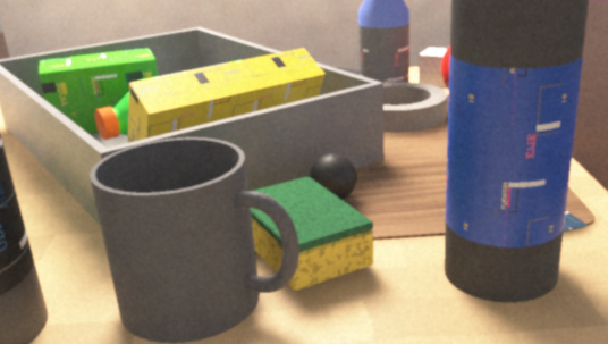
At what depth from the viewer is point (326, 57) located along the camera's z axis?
1162 millimetres

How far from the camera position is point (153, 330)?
409mm

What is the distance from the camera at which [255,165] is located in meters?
0.57

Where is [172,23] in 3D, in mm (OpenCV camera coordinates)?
(-212, -241, 1135)

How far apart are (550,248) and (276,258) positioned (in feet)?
0.59

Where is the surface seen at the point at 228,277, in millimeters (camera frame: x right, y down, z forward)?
(-45, 63, 407)

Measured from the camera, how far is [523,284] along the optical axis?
417mm

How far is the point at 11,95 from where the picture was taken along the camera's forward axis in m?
0.73

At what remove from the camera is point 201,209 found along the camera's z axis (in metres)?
0.38

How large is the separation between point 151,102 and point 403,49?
1.159 ft

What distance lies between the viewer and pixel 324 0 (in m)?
1.13

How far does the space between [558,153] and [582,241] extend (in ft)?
0.42

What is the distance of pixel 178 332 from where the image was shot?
0.41 m

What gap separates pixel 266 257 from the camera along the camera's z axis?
48.0 centimetres

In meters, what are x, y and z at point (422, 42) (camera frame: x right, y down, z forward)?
(0.201, -0.218, 1.155)
